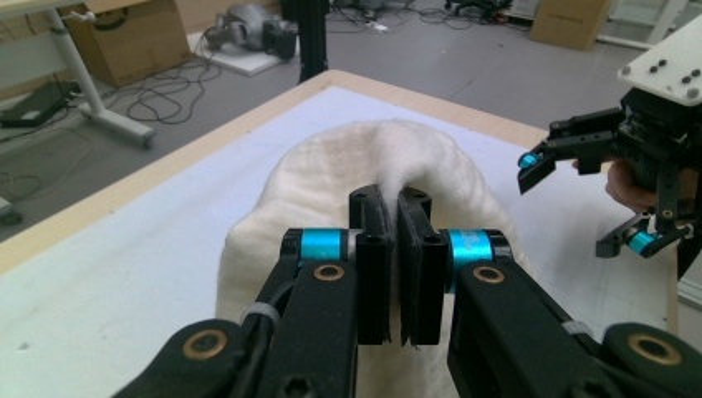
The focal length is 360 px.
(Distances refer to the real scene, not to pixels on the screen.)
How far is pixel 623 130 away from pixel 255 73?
2.212 m

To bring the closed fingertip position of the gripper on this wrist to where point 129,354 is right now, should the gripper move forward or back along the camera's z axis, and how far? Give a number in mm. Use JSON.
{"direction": "forward", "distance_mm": 162}

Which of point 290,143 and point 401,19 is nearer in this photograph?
point 290,143

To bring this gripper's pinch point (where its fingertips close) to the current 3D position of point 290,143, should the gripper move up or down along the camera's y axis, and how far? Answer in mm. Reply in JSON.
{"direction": "up", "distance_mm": 85}

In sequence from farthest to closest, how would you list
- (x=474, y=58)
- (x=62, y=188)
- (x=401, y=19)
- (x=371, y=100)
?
(x=401, y=19), (x=474, y=58), (x=62, y=188), (x=371, y=100)

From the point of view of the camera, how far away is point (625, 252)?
1.180 feet

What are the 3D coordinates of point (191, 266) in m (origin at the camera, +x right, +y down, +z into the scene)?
(-0.151, 0.063, 0.339)

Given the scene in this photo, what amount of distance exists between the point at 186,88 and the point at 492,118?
196.2cm

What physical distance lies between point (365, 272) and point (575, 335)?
0.132 ft

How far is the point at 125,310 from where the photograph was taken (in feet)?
0.993

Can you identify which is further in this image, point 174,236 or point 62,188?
point 62,188

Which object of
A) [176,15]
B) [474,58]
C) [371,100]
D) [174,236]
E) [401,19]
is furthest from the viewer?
[401,19]

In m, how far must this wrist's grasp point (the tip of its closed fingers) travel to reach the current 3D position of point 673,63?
0.274

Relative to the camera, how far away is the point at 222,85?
2.099 meters

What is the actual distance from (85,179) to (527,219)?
1.637m

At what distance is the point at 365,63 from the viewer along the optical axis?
237.4cm

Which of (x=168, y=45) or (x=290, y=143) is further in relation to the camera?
(x=168, y=45)

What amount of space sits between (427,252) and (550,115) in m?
2.145

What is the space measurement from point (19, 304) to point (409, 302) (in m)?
0.380

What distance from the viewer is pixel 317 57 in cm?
142.7

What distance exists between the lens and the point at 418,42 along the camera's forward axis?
269.4cm

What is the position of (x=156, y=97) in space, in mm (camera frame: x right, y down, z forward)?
(-1079, -565, 1978)

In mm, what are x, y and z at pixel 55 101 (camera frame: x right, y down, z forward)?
(-1501, -493, 1808)

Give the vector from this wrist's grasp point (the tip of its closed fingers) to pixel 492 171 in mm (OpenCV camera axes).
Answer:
(170, -42, 342)

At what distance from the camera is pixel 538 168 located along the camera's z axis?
0.320m

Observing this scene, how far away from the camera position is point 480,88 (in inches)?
83.38

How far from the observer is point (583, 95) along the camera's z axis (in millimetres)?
2093
